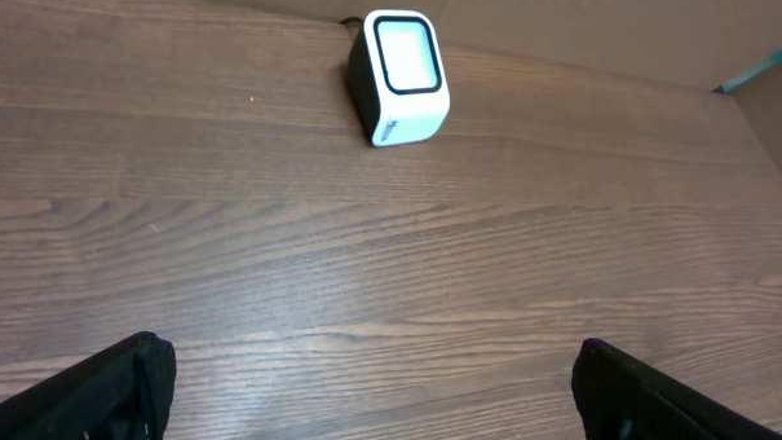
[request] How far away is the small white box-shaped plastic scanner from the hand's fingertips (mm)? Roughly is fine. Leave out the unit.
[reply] 372
